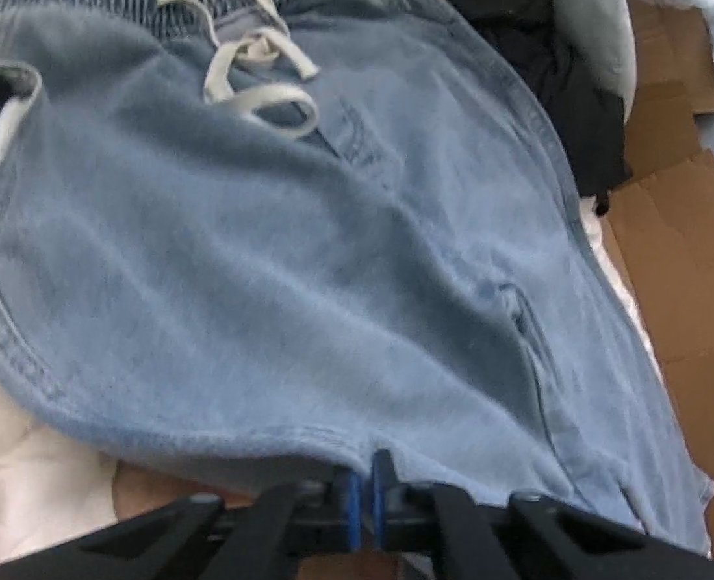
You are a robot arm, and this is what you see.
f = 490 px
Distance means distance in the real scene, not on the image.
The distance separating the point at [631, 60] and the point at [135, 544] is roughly 57.4 centimeters.
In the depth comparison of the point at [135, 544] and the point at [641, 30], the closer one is the point at [135, 544].
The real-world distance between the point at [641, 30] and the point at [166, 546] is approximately 77.8 centimeters.
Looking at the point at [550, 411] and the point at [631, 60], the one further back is the point at [631, 60].
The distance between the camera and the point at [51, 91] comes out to 17.6 centimeters.
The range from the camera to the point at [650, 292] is 69.0 centimeters.
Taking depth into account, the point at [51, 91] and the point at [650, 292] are 81.0 centimeters apart.
